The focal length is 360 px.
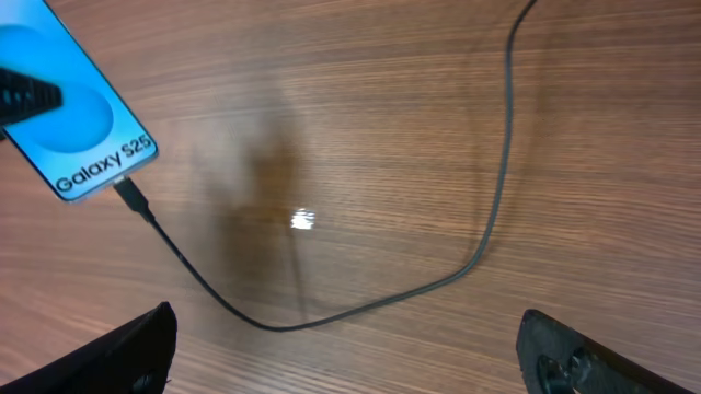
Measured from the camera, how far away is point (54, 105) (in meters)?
0.22

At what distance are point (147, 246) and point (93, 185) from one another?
173mm

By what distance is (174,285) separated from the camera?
0.36 metres

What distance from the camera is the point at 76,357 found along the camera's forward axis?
6.5 centimetres

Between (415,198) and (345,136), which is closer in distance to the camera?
(415,198)

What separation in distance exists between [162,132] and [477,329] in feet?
1.24

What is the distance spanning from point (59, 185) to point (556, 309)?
0.34 metres

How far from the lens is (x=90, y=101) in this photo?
234 millimetres

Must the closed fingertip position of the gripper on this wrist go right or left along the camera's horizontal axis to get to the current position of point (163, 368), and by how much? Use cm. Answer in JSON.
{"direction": "left", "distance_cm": 4.6}

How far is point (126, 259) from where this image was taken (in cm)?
39.3

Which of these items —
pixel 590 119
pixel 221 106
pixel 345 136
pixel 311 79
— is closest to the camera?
pixel 590 119

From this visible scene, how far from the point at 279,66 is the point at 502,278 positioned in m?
0.28

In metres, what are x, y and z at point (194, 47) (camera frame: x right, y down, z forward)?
(-0.174, -0.170, 0.403)

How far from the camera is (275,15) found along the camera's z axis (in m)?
0.37

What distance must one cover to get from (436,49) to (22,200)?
56.0 centimetres

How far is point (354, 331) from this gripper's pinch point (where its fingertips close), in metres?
0.21

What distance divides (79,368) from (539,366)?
9.7 cm

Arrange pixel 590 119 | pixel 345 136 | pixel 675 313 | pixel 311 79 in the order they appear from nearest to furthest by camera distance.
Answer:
pixel 675 313
pixel 590 119
pixel 345 136
pixel 311 79

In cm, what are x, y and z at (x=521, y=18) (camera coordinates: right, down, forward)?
(14.0, -14.3, 28.3)

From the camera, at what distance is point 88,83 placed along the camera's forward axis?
234 millimetres

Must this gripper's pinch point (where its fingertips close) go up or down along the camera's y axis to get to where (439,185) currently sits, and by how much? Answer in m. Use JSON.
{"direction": "up", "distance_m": 0.043}

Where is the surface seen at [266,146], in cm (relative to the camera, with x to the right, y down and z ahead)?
(-7.9, -4.9, 35.0)

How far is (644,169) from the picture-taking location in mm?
240

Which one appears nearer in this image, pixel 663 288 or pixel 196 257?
pixel 663 288

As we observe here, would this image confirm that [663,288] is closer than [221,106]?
Yes

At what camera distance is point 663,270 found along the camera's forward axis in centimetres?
22.9

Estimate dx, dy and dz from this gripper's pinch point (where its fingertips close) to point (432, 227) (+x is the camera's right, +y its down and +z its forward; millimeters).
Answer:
(68, -10, 189)
